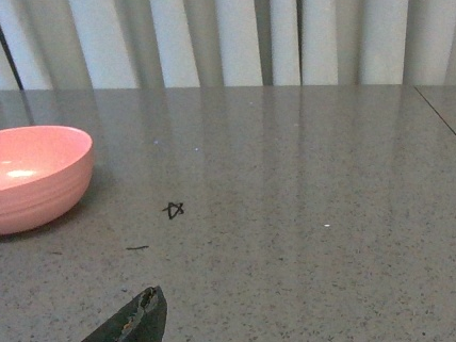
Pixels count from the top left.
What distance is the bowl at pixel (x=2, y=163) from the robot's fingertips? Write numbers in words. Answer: forty-one centimetres
